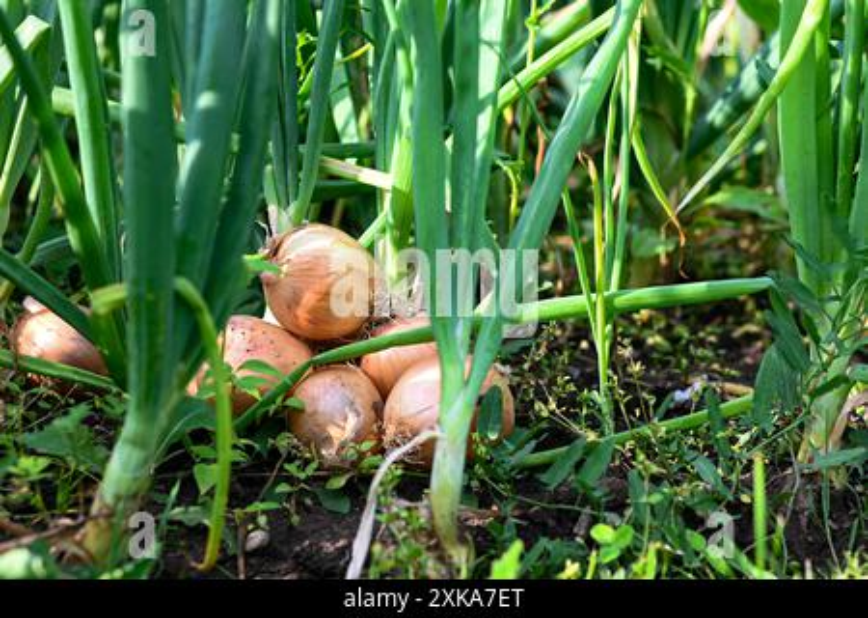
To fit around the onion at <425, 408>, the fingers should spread 7 centimetres.
